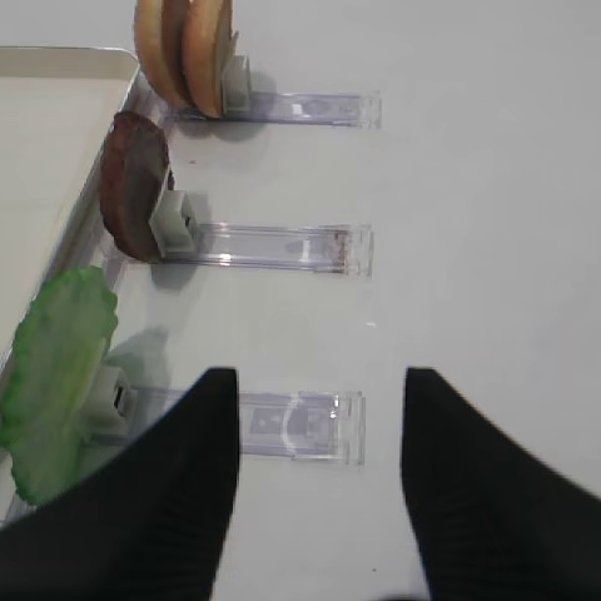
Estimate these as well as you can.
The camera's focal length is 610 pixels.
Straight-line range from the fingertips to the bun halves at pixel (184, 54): 37.3 centimeters.
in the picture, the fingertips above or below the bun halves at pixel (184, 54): Below.
